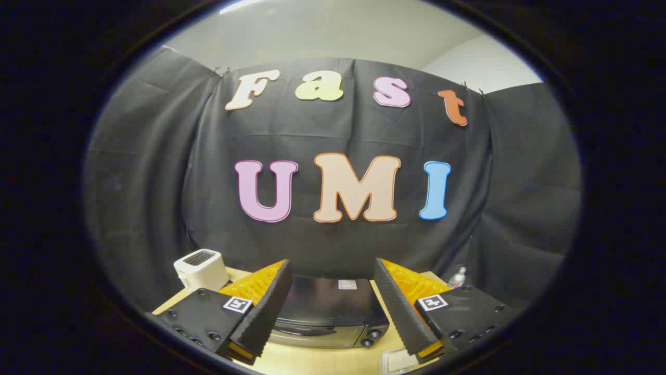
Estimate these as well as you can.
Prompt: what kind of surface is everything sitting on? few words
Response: a light wood-coloured tabletop

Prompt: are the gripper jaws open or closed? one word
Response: Open

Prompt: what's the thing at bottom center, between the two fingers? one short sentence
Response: It's a black toaster oven.

Prompt: Give me the range from the camera to the black toaster oven near (328, 310). Answer in inches. Return JSON.
Response: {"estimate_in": 12}

